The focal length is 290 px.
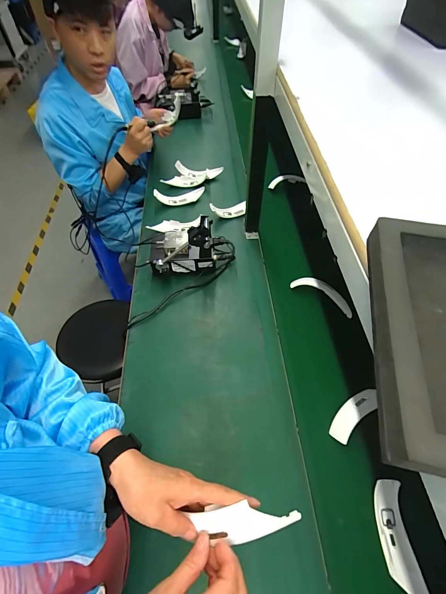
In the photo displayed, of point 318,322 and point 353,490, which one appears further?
point 318,322

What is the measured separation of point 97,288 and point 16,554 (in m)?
1.888

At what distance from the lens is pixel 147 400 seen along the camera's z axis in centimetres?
65.7

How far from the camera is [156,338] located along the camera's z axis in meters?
0.760

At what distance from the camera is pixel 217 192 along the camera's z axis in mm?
1166

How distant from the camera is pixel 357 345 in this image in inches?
30.26

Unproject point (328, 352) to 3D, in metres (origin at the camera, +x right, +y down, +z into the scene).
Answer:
(0.260, 0.138, 0.725)

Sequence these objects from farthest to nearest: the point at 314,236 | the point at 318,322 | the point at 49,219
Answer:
the point at 49,219 > the point at 314,236 > the point at 318,322

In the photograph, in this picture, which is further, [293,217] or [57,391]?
[293,217]

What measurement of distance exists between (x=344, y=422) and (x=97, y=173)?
1.066 metres

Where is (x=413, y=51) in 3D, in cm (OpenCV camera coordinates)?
(46.1, -59.4, 71.0)

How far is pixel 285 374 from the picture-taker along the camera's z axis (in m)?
0.676

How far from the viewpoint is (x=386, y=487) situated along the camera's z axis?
1.780ft

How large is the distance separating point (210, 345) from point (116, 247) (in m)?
0.822

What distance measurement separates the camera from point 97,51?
824 mm

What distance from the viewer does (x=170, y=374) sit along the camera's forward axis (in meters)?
0.703

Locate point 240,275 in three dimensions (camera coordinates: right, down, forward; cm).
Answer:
(5.3, -6.3, 88.4)

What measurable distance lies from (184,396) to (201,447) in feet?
0.367

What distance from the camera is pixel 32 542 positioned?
0.199 metres

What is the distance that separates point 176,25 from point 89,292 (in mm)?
1536

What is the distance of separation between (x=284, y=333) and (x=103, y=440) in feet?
1.814

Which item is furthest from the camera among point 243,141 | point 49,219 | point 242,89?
point 49,219

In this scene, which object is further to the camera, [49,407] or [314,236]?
[314,236]
